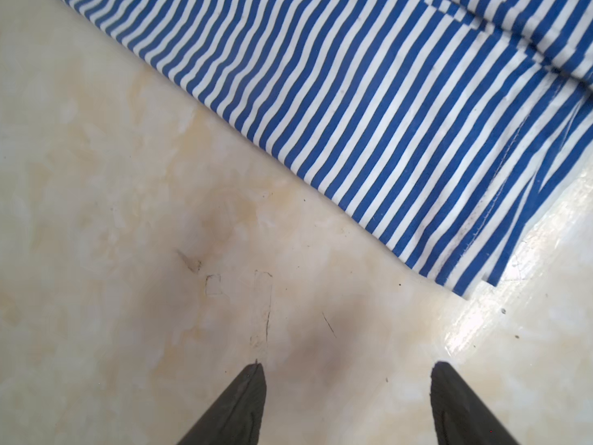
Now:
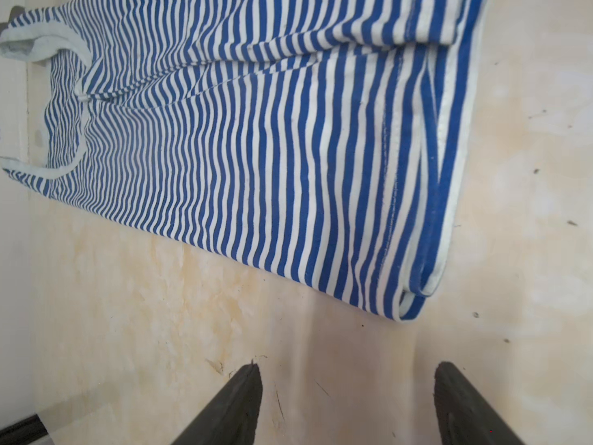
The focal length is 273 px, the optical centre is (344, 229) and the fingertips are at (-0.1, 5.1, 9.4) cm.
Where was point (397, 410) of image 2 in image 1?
[400, 362]
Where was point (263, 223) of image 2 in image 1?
[341, 145]
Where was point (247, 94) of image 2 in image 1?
[388, 3]
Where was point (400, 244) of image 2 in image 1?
[493, 237]
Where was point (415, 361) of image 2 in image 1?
[437, 330]
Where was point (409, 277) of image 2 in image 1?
[492, 268]
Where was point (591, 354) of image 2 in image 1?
[566, 363]
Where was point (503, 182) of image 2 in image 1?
[572, 227]
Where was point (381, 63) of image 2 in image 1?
[538, 77]
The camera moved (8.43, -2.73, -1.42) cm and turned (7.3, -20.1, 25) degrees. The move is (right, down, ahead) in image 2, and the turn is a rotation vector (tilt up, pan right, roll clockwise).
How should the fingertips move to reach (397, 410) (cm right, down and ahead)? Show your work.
Same point in image 1: (400, 362)
Lens distortion: small
With the camera's turn undone = (400, 362) rotated by (-7.3, 20.1, -25) degrees = (599, 368)
Parallax in x = 599 - 397 = 202 px
Pixels from centre = 599 - 344 = 255 px
Depth = (focal length * move right - pixels from centre * move ahead) / parallax = (273 * 8.43 - 255 * (-1.42)) / 202 = (2301.39 - (-362.1)) / 202 = 2663.49 / 202 = 13.2 cm
Right of the camera ~ 2.6 cm
Down from the camera ~ 8.2 cm
From the fingertips = (right, down, depth) - fingertips = (2.6, 8.2, 13.2) - (-0.1, 5.1, 9.4) = (2.7, 3.1, 3.8) cm
Would the fingertips close on that exact spot? no
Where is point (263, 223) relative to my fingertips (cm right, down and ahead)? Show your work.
Same point in image 1: (341, 145)
Lens distortion: small
With the camera's turn undone = (341, 145) rotated by (-7.3, 20.1, -25) degrees = (407, 167)
Parallax in x = 407 - 263 = 144 px
Pixels from centre = 407 - 344 = 63 px
Depth = (focal length * move right - pixels from centre * move ahead) / parallax = (273 * 8.43 - 63 * (-1.42)) / 144 = (2301.39 - (-89.46)) / 144 = 2390.85 / 144 = 16.6 cm
Right of the camera = (x - centre x) * depth / focal length = (263 - 344) * 16.6 / 273 = -4.9 cm
Down from the camera = (y - centre y) * depth / focal length = (223 - 229) * 16.6 / 273 = -0.4 cm
From the fingertips = (right, down, depth) - fingertips = (-4.9, -0.4, 16.6) - (-0.1, 5.1, 9.4) = (-4.8, -5.5, 7.2) cm
Would the fingertips close on that exact spot? no
